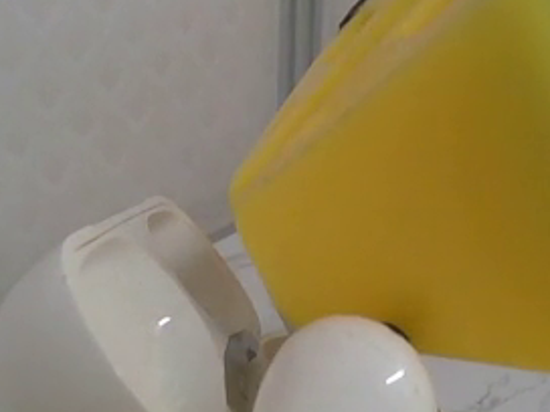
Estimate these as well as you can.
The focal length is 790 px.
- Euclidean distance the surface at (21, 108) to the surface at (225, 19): 24.3 cm.
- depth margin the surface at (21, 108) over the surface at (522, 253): 60.3 cm.
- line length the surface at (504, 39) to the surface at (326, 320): 2.8 cm.
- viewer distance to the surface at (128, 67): 73.3 cm.
